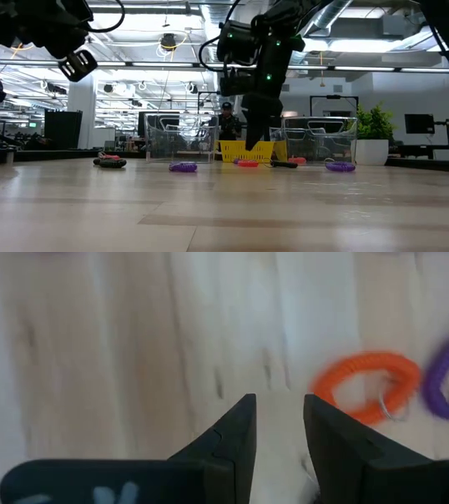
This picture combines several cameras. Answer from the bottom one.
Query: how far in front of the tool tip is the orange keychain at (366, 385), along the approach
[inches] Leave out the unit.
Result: 1.6
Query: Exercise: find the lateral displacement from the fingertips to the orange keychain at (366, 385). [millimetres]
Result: right by 52
